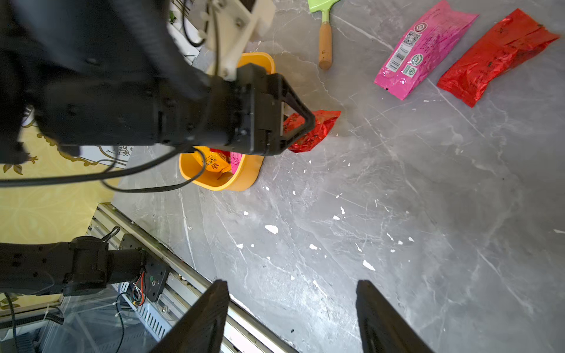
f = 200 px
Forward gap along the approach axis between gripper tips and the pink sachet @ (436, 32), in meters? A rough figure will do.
0.25 meters more.
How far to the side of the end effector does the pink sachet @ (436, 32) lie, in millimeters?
It's 191 millimeters right.
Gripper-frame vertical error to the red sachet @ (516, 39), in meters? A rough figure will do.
Go 0.12 meters up.
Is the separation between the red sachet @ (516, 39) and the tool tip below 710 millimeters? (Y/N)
Y
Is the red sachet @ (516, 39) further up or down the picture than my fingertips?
The red sachet @ (516, 39) is further up in the picture.
